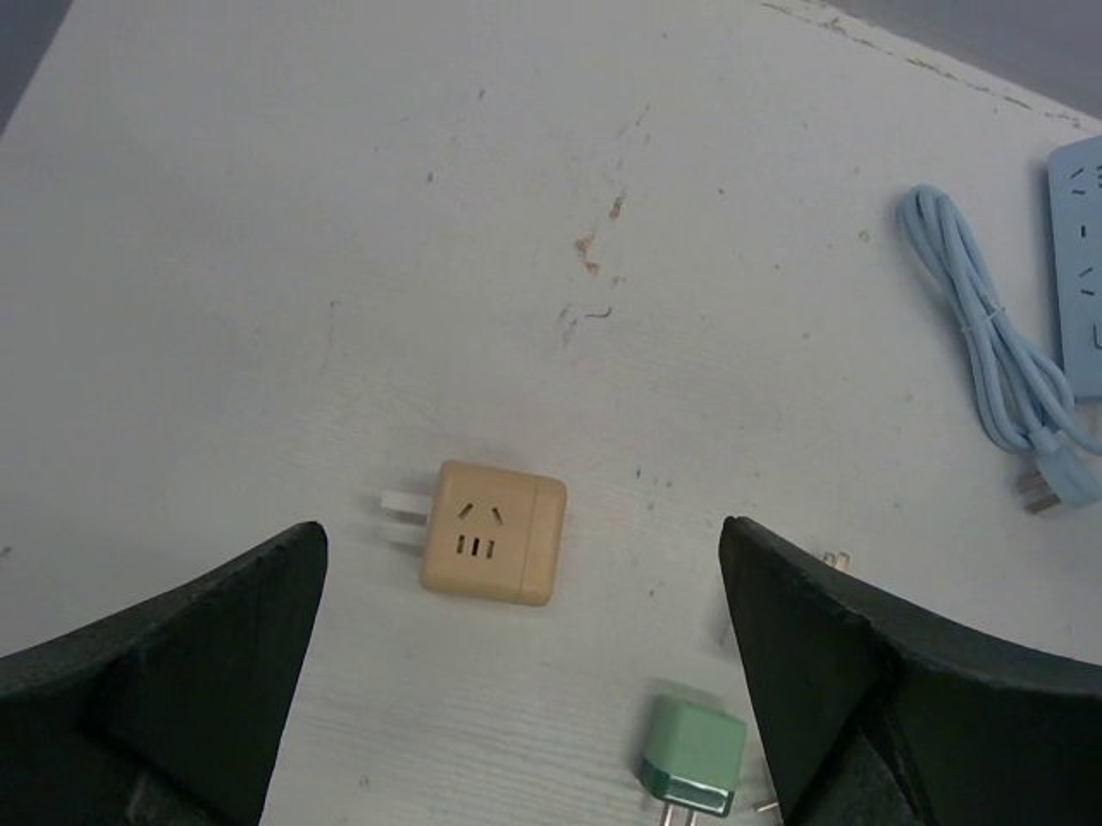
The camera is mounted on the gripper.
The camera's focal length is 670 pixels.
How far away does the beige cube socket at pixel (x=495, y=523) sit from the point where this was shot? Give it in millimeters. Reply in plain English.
In camera coordinates, the beige cube socket at pixel (x=495, y=523) has a depth of 287 millimeters.
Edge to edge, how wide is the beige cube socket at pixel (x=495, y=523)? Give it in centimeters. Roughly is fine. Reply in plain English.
The real width of the beige cube socket at pixel (x=495, y=523) is roughly 6 centimeters.
